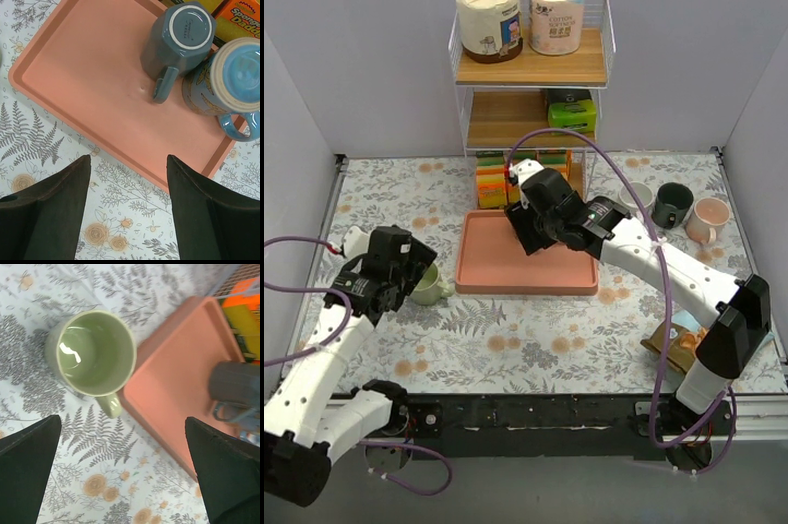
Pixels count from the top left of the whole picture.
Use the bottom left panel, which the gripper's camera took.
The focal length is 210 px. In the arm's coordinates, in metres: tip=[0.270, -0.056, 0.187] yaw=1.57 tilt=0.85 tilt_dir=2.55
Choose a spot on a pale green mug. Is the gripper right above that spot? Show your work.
Pale green mug: pixel (93, 354)
Spot straight below the gripper: (58, 388)
Error right in the image ≈ 0.050 m
Error up in the image ≈ 0.045 m
Image right, in the arm's axes = (cos(yaw), sin(yaw)) = (cos(1.57), sin(1.57)) = (0.001, 1.000)
Image up, in the arm's axes = (-sin(yaw), cos(yaw)) = (-1.000, 0.001)
Move = error right × image right + error up × image up = 0.050 × (0.001, 1.000) + 0.045 × (-1.000, 0.001) = (-0.045, 0.050) m
Goal = tip + move = (0.270, -0.056) + (-0.045, 0.050) = (0.225, -0.006) m
Distance to move = √((-0.045)² + 0.050²) = 0.067 m
Lined up (within 0.02 m)? 0.067 ≥ 0.02, so no
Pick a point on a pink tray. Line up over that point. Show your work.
Pink tray: pixel (177, 394)
Spot straight below the gripper: (58, 388)
Error right in the image ≈ 0.202 m
Error up in the image ≈ -0.026 m
Image right, in the arm's axes = (cos(yaw), sin(yaw)) = (cos(1.57), sin(1.57)) = (0.001, 1.000)
Image up, in the arm's axes = (-sin(yaw), cos(yaw)) = (-1.000, 0.001)
Move = error right × image right + error up × image up = 0.202 × (0.001, 1.000) + (-0.026) × (-1.000, 0.001) = (0.026, 0.202) m
Goal = tip + move = (0.270, -0.056) + (0.026, 0.202) = (0.296, 0.146) m
Distance to move = √(0.026² + 0.202²) = 0.204 m
Lined up already (within 0.02 m)? 0.204 ≥ 0.02, so no
